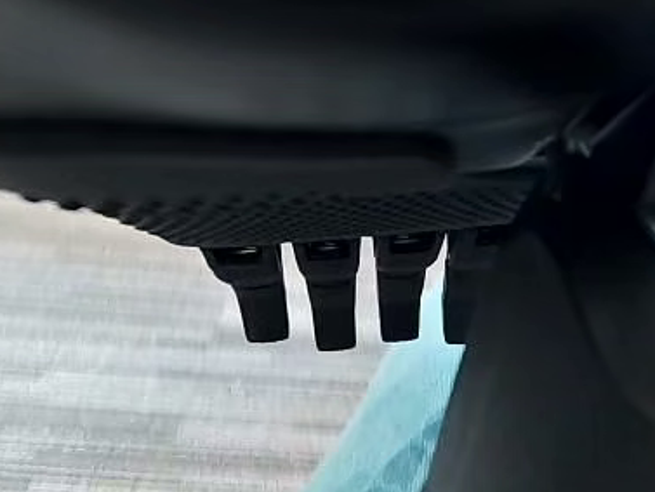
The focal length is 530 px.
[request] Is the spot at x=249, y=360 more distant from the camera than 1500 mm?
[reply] Nope.
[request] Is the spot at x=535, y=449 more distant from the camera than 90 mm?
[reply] Nope.
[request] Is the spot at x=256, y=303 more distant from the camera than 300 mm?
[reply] Nope.
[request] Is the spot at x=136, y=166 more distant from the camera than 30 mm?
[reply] Yep.
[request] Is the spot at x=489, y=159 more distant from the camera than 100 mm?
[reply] Nope.
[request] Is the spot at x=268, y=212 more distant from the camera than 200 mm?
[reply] Nope.
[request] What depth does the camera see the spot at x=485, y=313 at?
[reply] 67 mm.
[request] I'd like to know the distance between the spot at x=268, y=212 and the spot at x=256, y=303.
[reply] 70 mm.
